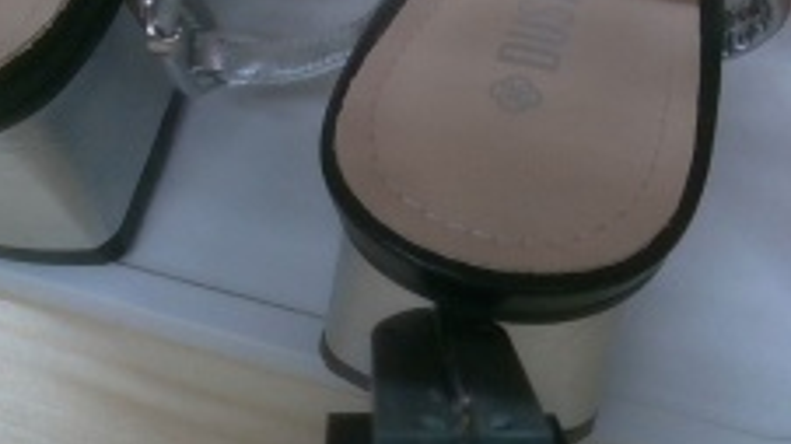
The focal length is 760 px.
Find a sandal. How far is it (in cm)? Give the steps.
Location: (519, 117)
Endpoints: (323, 134), (712, 134)
Size in the image = 712 - 323 = 389 px
Actual size ≈ 4.6 cm
Depth = focal length × actual size / size in the image = 760 × 4.6 / 389 = 9.0 cm
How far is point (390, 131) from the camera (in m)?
0.092
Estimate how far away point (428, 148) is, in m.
0.090
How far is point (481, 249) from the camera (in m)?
0.084
